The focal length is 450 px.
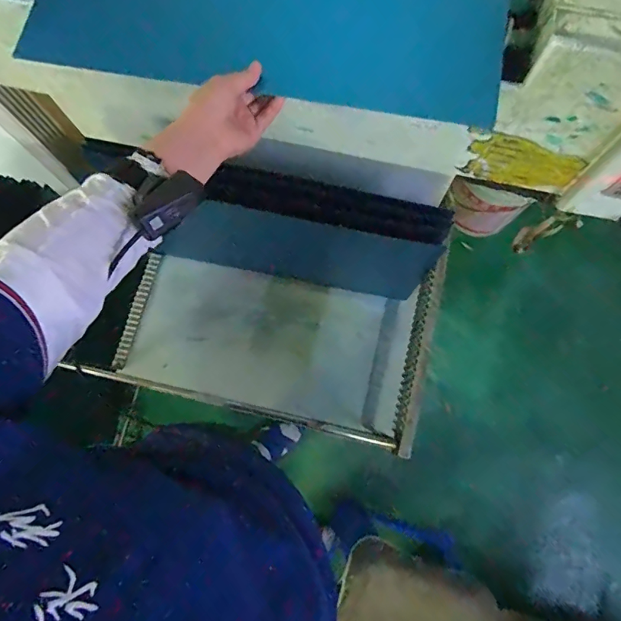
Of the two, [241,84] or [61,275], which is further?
[241,84]

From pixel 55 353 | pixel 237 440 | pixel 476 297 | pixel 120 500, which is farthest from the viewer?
pixel 476 297

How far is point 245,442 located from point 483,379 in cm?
78.1

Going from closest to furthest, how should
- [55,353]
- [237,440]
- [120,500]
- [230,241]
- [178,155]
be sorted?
[55,353], [178,155], [120,500], [230,241], [237,440]

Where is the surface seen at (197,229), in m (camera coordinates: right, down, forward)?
(-0.246, -0.177, 0.972)

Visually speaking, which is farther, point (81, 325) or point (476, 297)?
point (476, 297)

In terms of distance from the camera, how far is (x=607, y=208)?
671mm

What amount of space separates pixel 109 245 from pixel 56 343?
10.1 cm

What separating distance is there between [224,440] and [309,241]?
1.724 feet

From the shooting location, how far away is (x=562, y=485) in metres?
1.09

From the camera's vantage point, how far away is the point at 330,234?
0.98m

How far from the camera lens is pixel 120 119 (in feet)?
2.79

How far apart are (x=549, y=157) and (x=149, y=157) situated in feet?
1.72

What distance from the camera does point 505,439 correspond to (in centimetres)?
125.4

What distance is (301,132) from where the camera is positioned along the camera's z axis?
2.413ft

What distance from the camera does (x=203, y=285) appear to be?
3.253 ft

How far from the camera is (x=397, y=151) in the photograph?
704 mm

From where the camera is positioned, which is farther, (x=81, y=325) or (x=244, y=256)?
(x=244, y=256)

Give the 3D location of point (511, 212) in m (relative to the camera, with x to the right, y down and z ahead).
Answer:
(0.598, -0.291, 1.329)

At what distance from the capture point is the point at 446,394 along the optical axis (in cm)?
149.5

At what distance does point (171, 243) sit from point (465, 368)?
3.336 feet

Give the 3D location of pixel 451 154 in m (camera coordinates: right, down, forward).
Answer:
(0.210, -0.233, 0.667)

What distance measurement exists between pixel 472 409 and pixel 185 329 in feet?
3.03
